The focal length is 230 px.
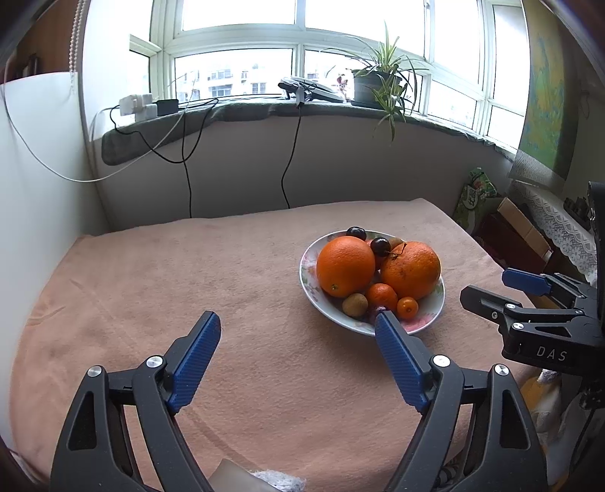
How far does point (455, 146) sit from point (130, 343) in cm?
94.2

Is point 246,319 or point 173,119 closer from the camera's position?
point 246,319

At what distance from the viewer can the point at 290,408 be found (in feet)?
0.549

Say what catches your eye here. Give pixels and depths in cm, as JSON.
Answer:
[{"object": "potted plant", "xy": [377, 86], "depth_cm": 46.9}, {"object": "flowered plate", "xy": [429, 321], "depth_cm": 20.3}, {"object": "pink cloth", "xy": [151, 284], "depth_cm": 27.4}]

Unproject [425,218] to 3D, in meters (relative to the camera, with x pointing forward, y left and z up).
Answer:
(0.437, -0.269, 0.071)

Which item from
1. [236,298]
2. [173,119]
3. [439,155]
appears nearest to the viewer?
[236,298]

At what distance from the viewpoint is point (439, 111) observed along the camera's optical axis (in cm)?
125.0

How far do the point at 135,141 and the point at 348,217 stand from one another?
0.500 metres

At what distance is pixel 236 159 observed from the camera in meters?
0.483

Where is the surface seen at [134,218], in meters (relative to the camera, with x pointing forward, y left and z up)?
(0.498, 0.432, 0.087)

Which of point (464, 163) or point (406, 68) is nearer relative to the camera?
point (464, 163)

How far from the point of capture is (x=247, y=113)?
0.433 meters

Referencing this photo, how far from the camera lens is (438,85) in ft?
3.657

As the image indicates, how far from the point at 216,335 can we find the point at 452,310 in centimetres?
28.2

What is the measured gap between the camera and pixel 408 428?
0.473 feet

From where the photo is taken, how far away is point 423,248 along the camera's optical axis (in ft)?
0.768

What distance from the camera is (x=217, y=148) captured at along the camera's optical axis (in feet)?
1.501
